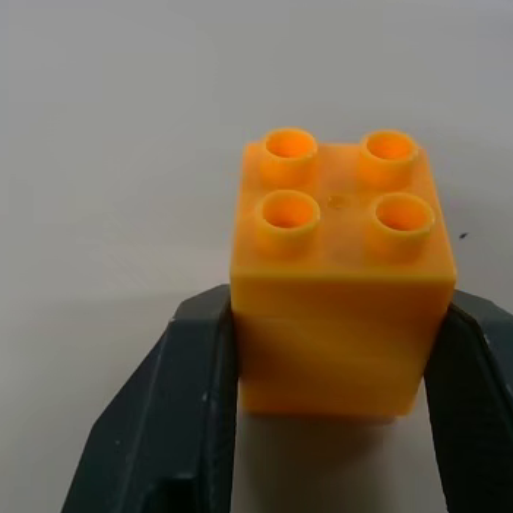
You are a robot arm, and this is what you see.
open gripper how much for the orange cube in centimetres?
3.1 centimeters
In the real world, how long is the orange cube in centimetres?
4.7 centimeters
